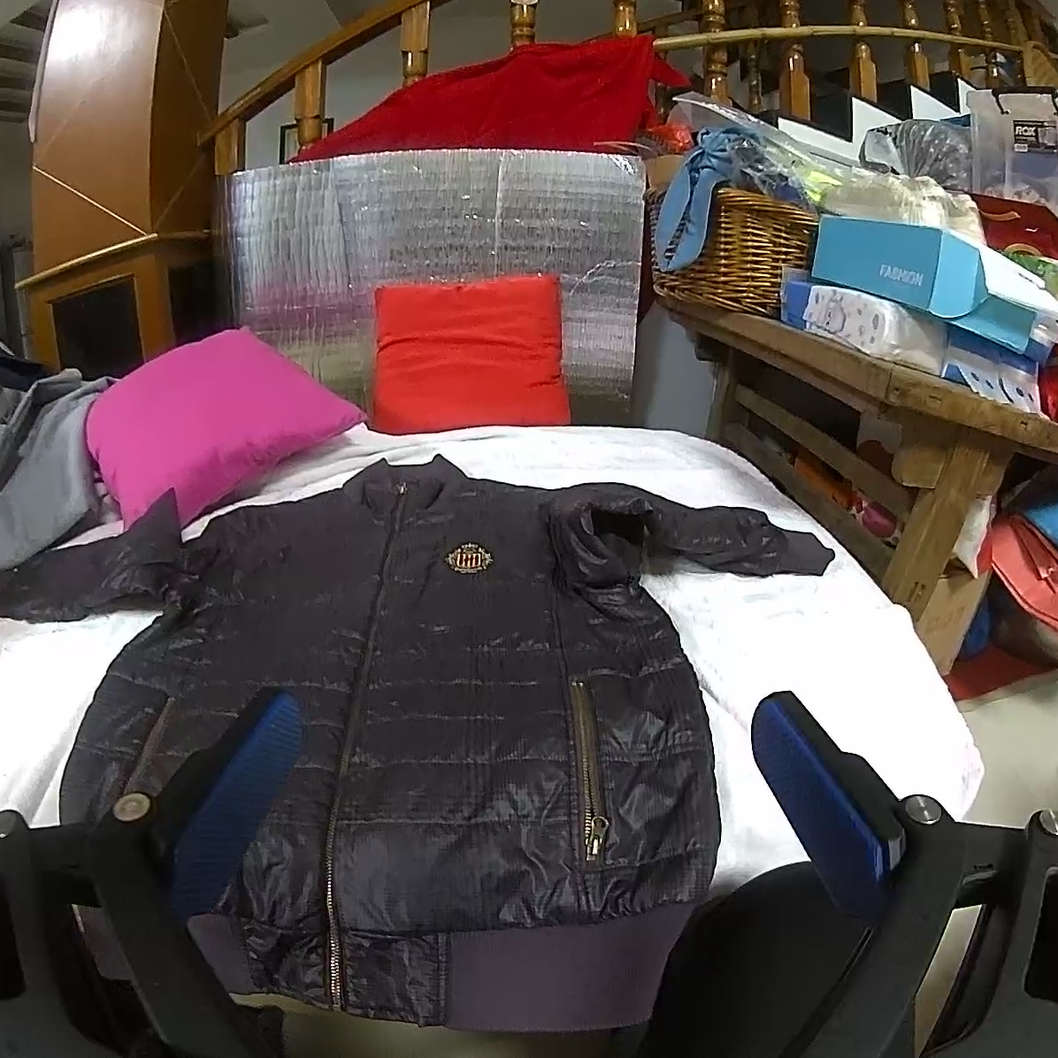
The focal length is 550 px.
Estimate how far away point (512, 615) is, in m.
0.482
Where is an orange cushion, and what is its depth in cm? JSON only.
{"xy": [460, 353], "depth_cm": 108.1}
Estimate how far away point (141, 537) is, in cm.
49.1
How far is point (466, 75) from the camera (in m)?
0.912
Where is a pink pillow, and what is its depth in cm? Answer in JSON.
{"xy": [219, 409], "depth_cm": 69.2}
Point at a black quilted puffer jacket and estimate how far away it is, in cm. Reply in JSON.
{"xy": [490, 836], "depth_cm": 29.8}
